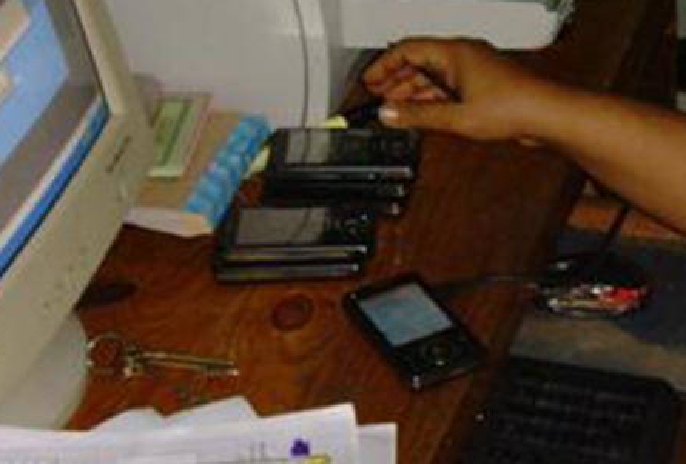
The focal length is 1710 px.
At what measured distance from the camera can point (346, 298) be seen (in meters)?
1.26

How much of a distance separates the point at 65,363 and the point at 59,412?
4 centimetres

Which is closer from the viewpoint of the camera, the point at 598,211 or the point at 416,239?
the point at 416,239

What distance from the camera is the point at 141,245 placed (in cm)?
136

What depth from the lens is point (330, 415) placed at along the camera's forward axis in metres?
1.15

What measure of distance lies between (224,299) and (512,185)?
26 centimetres

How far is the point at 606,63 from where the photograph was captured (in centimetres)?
155

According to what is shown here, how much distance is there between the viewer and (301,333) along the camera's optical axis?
124 cm

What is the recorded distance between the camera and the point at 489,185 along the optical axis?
4.55 feet

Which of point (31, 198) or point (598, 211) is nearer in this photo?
point (31, 198)

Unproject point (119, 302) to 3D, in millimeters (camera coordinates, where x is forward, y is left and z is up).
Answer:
(1302, 170, -54)

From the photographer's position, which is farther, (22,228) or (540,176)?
(540,176)

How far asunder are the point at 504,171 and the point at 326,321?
0.78 feet

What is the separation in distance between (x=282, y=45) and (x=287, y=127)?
7cm

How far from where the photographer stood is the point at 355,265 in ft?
4.24

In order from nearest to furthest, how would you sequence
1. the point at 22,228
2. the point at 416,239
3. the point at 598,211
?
the point at 22,228
the point at 416,239
the point at 598,211

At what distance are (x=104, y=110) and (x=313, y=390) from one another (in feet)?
0.83

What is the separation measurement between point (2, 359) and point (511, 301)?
389mm

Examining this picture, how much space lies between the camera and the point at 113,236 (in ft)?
4.05

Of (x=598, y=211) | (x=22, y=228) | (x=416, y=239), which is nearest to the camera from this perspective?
(x=22, y=228)

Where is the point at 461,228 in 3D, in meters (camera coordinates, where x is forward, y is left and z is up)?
(1.34, -0.09, 0.00)

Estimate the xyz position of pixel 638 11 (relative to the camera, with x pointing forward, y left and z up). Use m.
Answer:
(1.64, -0.28, 0.21)

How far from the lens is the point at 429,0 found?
1451 mm
